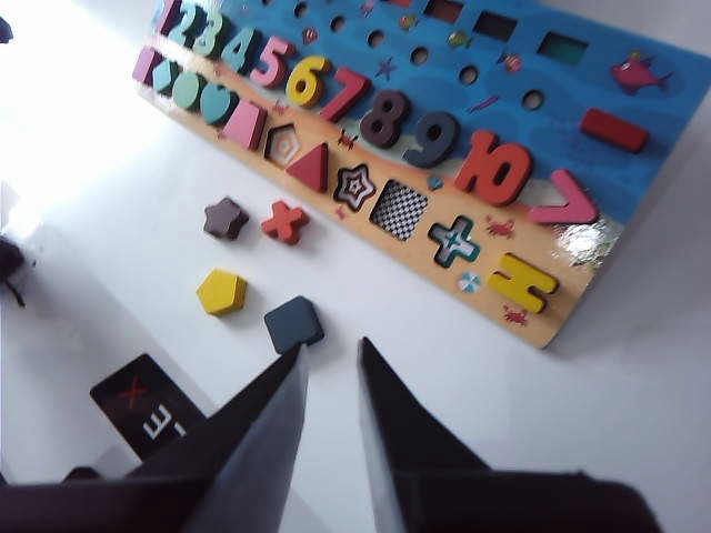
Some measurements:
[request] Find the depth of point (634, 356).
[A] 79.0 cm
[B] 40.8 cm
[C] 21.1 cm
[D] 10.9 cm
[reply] [C]
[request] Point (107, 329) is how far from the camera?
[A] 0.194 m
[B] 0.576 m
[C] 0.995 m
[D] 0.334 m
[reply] [D]
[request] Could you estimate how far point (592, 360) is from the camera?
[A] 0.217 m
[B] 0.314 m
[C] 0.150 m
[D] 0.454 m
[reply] [A]
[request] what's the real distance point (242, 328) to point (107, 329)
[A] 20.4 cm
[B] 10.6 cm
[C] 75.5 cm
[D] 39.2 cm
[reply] [B]
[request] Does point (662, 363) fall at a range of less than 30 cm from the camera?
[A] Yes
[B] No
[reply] [A]
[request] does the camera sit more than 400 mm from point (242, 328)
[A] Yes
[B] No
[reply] [B]
